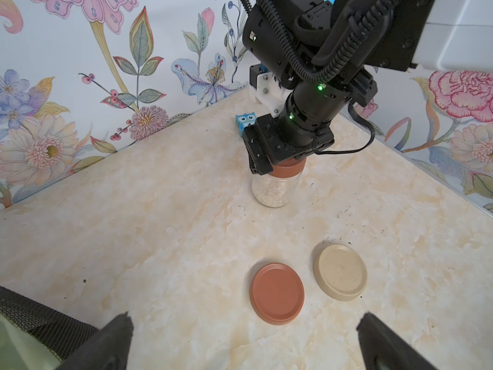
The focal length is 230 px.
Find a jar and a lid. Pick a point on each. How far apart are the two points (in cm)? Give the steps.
Jar: pixel (273, 187), depth ≈ 39.1 cm
Lid: pixel (275, 289), depth ≈ 35.1 cm
Offset in the image plane ≈ 14.6 cm
Depth offset = 39.1 − 35.1 = 4.0 cm
Straight-line distance = √(offset in the image plane² + depth offset²) = √(14.6² + 4.0²) = 15.1 cm
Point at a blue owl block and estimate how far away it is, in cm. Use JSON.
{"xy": [248, 117], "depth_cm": 55.3}
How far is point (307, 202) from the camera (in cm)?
45.8
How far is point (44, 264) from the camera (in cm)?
36.5
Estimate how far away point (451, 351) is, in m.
0.339
